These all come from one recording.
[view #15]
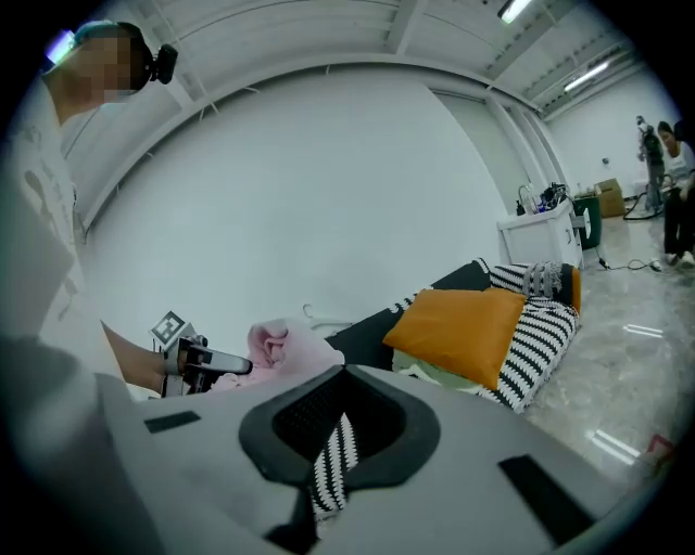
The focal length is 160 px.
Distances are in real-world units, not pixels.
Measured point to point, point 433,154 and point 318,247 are one thousand one hundred sixty-two millimetres apart.
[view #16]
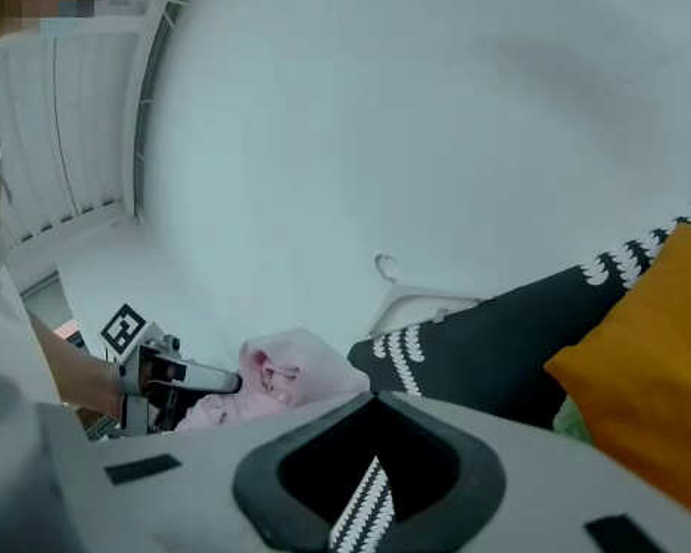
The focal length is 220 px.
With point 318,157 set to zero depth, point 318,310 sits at two hundred fourteen millimetres.
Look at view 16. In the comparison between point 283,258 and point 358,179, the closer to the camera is point 358,179.
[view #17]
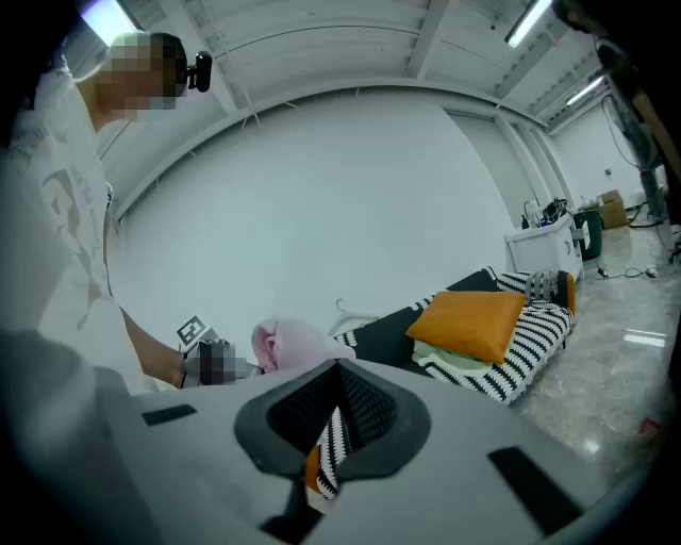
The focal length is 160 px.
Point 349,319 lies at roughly one thousand twenty-three millimetres from the camera.
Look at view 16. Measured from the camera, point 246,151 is seven hundred twenty-seven millimetres away.
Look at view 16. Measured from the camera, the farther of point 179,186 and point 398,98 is point 179,186.
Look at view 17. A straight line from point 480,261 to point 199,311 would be two thousand two hundred sixty-four millimetres long.
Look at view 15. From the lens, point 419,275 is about nine hundred ninety millimetres away.
